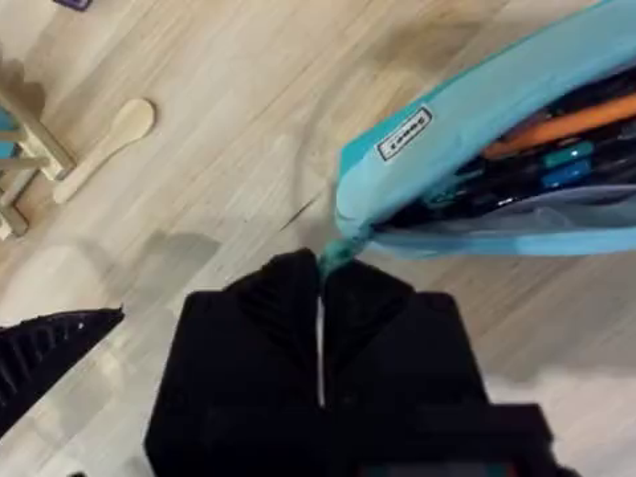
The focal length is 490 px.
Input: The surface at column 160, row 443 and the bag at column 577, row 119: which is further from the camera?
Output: bag at column 577, row 119
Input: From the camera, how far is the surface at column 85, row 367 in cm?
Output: 39.2
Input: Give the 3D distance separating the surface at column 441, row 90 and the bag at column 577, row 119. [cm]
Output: 6.6
